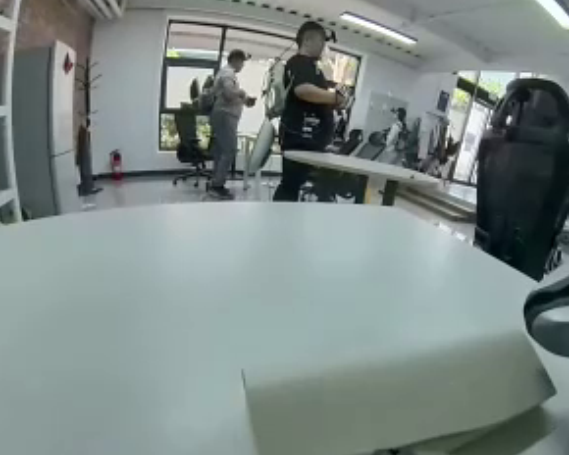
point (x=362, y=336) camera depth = 189 millimeters.
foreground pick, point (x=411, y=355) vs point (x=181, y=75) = Point (x=411, y=355).
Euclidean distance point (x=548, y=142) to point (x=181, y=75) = 5789 millimeters.
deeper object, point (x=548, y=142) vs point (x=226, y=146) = Point (x=226, y=146).
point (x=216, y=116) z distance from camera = 3705 millimeters.
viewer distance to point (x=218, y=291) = 242 millimeters.
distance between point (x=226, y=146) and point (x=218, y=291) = 3807 millimeters.
